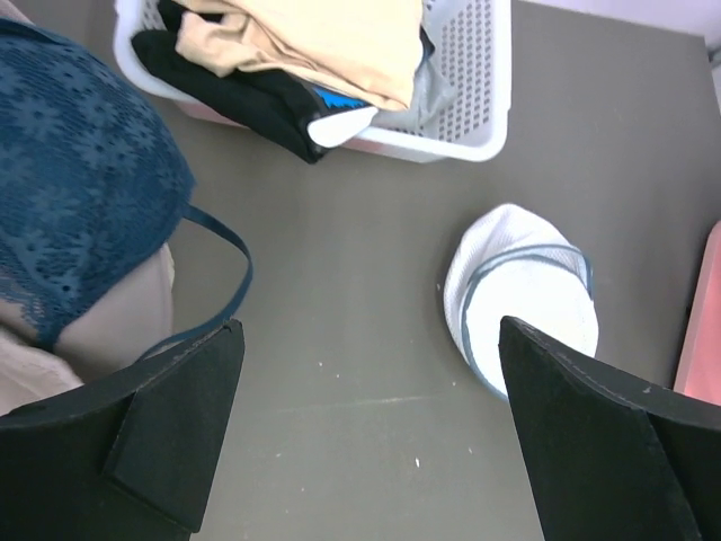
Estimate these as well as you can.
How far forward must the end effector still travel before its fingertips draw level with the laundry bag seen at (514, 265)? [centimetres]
Close to 22.3 cm.
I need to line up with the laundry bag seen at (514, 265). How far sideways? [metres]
Best guess: 0.153 m right.
